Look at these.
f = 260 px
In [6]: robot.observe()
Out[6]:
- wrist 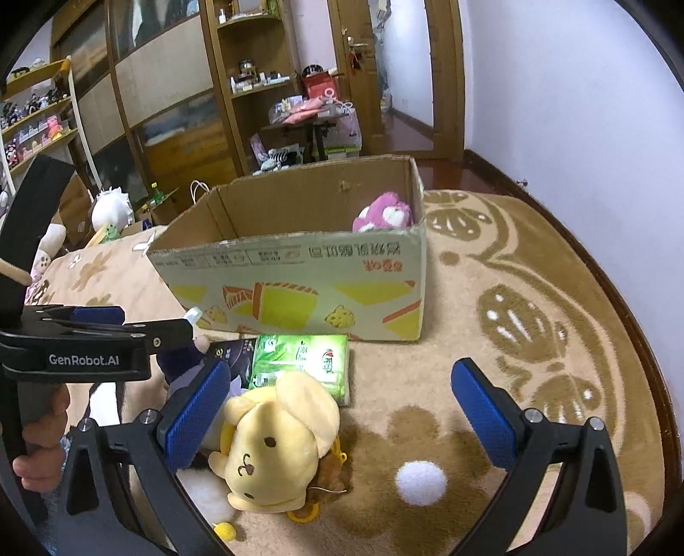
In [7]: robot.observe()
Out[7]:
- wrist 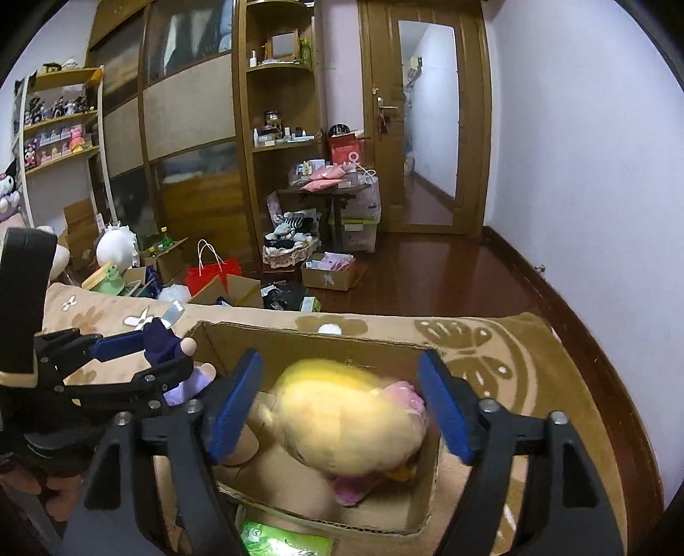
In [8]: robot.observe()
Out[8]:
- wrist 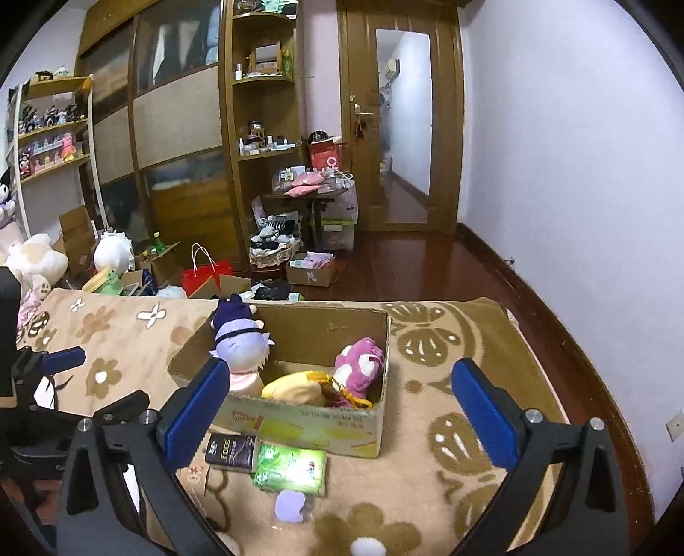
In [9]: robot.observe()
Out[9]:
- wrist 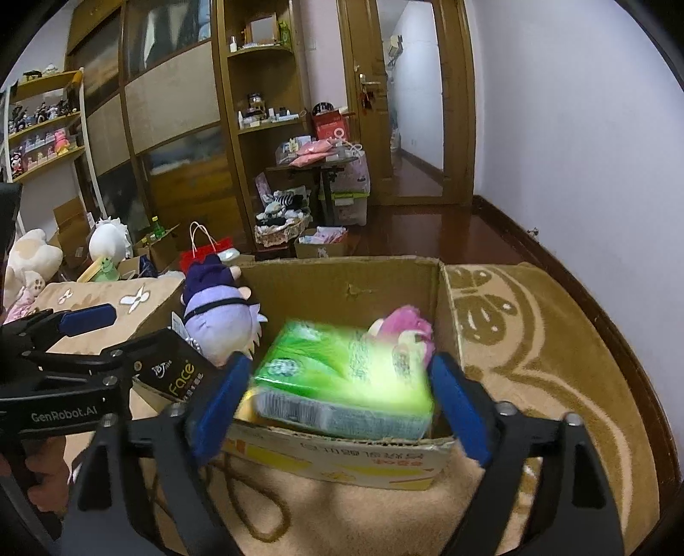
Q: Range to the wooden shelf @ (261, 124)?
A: 106.0 cm
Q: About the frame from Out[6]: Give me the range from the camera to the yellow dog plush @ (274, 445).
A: 11.9 cm
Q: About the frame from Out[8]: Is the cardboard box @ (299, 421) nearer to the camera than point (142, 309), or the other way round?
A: The cardboard box @ (299, 421)
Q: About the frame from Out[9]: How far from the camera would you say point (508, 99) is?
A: 105.7 cm
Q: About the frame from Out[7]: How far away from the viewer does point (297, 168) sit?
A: 120.1 cm
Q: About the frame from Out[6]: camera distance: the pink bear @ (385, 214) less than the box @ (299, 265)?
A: No
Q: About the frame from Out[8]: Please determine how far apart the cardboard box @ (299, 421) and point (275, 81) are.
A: 153.6 cm
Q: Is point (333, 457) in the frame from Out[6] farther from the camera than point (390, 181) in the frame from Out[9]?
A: No
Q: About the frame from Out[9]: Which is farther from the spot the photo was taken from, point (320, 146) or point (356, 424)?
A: Point (320, 146)
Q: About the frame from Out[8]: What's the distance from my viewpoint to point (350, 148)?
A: 170.3 cm
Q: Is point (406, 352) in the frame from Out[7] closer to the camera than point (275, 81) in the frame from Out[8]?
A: Yes
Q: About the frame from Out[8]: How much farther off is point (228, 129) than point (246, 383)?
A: 79.7 cm
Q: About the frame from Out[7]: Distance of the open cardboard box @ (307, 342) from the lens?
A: 22.7 cm
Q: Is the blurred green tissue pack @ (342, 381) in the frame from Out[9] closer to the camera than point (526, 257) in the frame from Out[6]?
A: Yes
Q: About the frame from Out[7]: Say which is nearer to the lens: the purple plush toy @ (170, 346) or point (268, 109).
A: The purple plush toy @ (170, 346)
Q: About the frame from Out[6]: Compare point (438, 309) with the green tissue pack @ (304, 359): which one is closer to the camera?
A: The green tissue pack @ (304, 359)
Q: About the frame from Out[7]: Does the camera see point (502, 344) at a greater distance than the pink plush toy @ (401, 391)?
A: Yes
